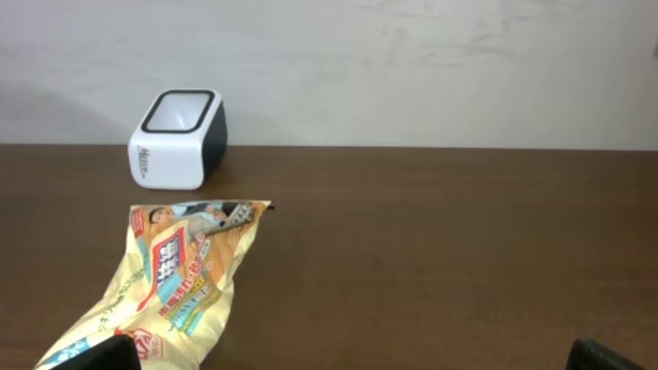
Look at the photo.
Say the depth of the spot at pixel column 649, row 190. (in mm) approximately 490 mm
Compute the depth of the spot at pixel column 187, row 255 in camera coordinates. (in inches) approximately 13 in
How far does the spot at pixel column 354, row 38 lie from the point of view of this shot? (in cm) approximately 57 cm
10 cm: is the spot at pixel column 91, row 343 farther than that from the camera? yep
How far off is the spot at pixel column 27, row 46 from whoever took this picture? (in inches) approximately 25 in
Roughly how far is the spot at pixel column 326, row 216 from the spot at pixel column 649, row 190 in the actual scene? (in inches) approximately 15 in
